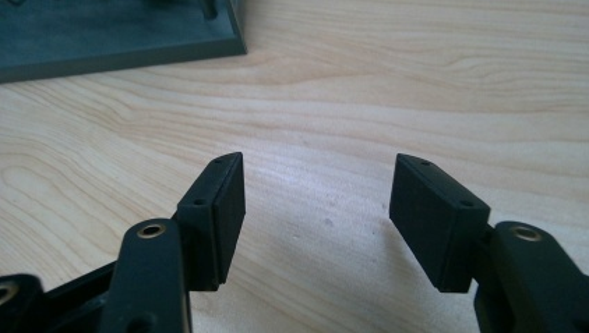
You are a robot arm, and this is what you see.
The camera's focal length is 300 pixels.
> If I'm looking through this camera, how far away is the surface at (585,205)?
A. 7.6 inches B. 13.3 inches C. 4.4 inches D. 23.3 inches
C.
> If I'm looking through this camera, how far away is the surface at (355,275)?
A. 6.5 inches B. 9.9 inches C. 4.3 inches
C.
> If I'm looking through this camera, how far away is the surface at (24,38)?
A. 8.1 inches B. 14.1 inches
A.
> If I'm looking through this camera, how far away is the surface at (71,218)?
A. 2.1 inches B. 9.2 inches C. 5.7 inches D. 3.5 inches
C.
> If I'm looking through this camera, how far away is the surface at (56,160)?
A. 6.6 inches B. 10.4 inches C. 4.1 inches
A.
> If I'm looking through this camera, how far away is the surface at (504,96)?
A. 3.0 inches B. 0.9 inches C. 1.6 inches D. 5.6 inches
D.
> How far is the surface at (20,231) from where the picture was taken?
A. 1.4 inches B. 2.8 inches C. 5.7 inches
C.
